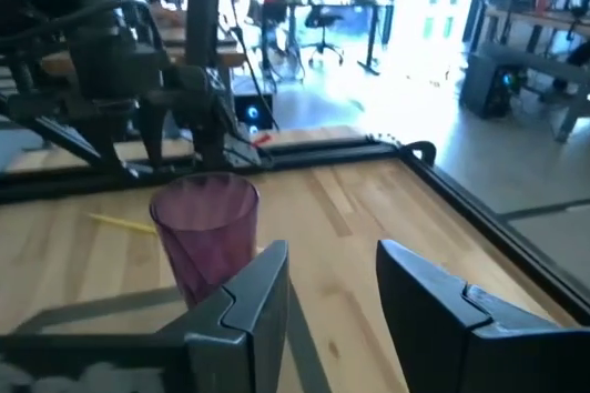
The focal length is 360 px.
Along the gripper's forward direction, how far do the fingertips have left to the purple cup (inches)? Digits only.

5.9

What lateral offset separates the purple cup from the gripper's fingertips (inches)? Digits only. Positive means right.

-3.4

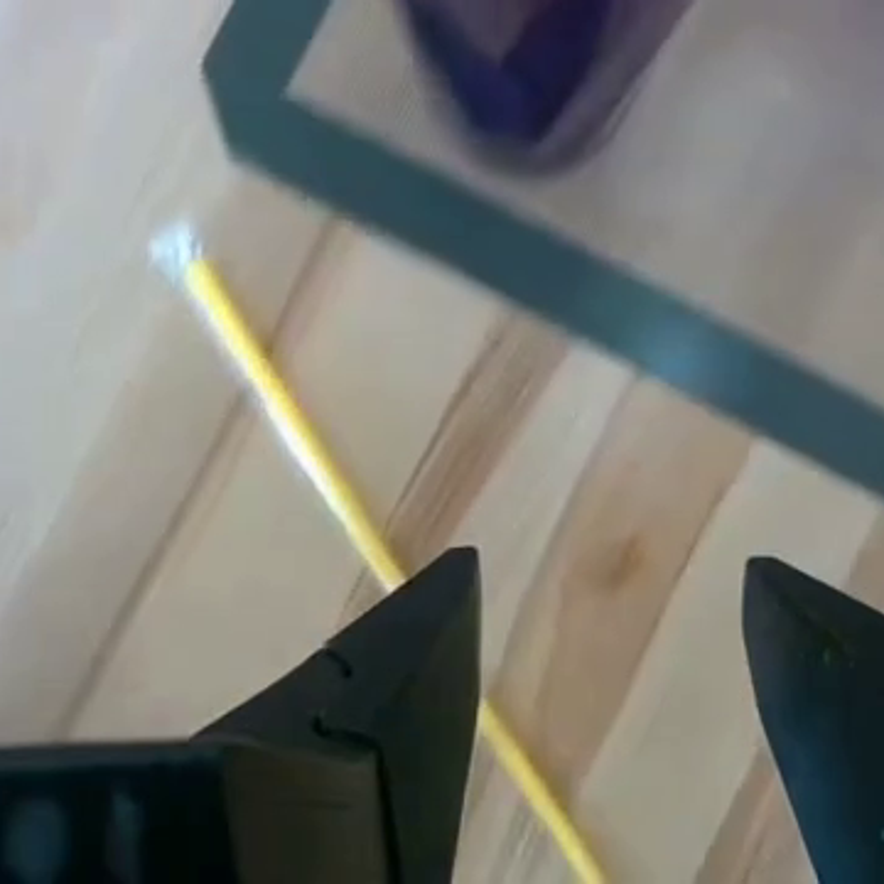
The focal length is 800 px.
Along the gripper's forward direction, how far do the fingertips have left to the thin yellow utensil @ (283,403) (inches)? Digits only.

4.9

What lateral offset separates the thin yellow utensil @ (283,403) from the gripper's fingertips (inches)? Digits only. Use signs: + is right.

-3.5

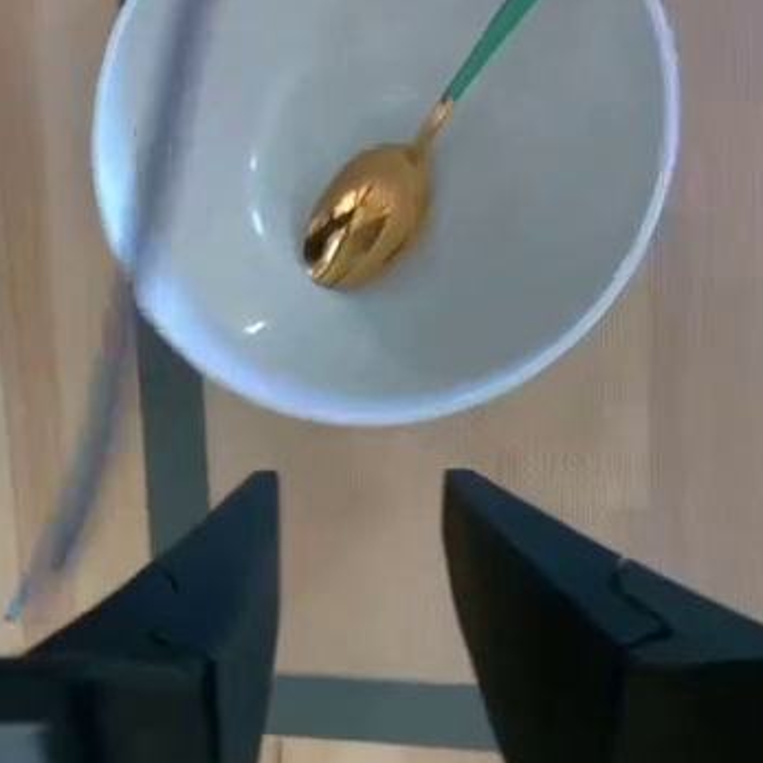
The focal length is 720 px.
Along the gripper's forward direction, how far do the fingertips have left to the green handle @ (493,45) (inches)? Digits only.

4.6

What lateral offset separates the green handle @ (493,45) from the gripper's fingertips (inches)? Digits only. Positive means right.

1.5

